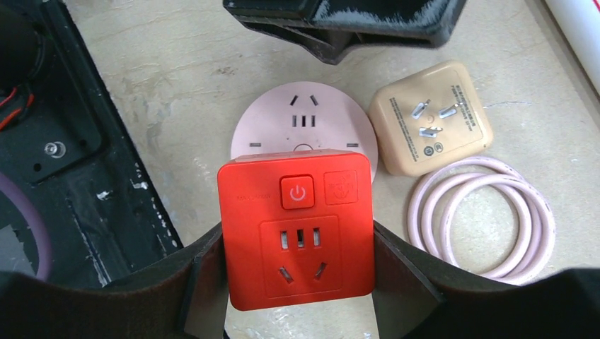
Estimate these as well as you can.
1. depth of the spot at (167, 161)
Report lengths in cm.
24.3 centimetres
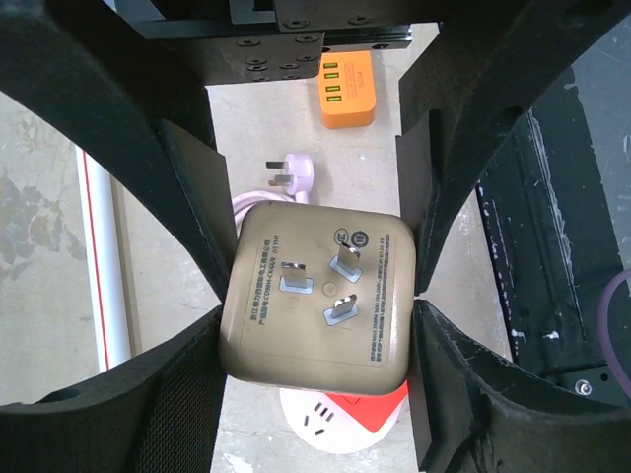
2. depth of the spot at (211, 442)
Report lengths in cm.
11.9 centimetres
